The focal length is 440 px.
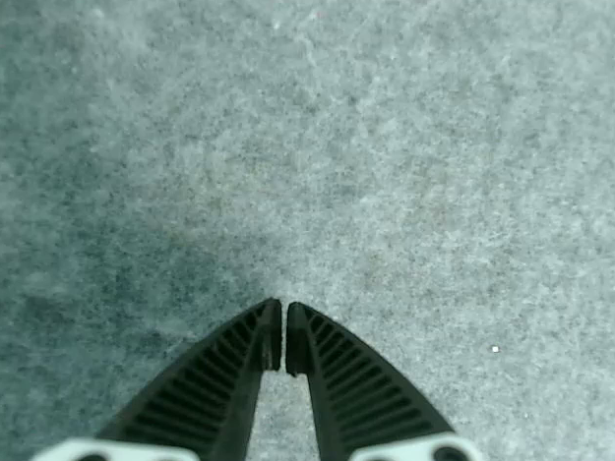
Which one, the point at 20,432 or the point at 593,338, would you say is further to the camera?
the point at 593,338

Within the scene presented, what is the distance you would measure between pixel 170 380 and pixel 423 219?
88 millimetres

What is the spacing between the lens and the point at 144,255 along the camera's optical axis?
0.423 feet

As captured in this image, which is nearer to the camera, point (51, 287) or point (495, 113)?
point (51, 287)

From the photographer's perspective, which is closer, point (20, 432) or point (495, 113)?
point (20, 432)

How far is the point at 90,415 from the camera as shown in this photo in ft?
0.404

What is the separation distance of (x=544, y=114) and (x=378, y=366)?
0.356 ft

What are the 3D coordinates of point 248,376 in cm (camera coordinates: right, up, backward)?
(-1.3, -3.2, -9.7)

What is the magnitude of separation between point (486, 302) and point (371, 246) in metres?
0.041

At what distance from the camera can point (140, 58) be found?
13.3cm

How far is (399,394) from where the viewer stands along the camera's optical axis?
0.090m

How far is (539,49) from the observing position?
0.153 meters

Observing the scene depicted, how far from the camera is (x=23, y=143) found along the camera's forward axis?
0.421 ft

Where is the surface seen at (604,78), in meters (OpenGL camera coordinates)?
(0.105, 0.054, -0.155)

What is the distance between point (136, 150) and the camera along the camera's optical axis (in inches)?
5.13

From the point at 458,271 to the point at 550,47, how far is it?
0.087 metres

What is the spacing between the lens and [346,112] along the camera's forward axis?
5.53 inches

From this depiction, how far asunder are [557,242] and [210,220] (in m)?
0.112

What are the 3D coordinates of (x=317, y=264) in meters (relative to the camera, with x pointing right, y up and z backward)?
(0.003, -0.010, -0.134)

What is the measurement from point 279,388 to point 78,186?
82 mm

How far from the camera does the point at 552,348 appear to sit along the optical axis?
0.462 ft
